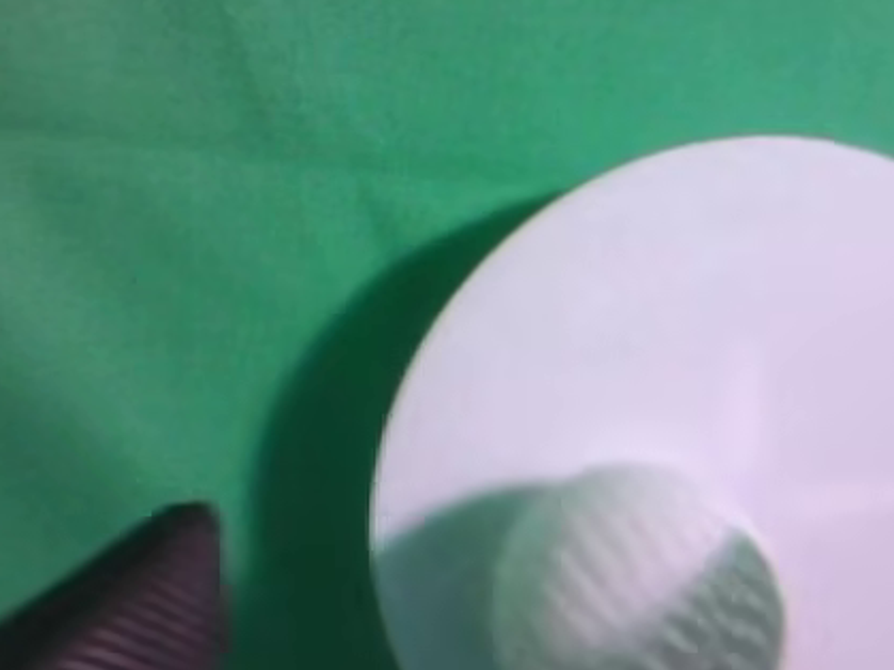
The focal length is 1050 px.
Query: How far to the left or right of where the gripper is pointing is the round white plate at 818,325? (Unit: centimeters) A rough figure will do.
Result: Just about 4 centimeters to the right.
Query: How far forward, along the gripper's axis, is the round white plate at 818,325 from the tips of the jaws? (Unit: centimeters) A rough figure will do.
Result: 6 centimeters or so.
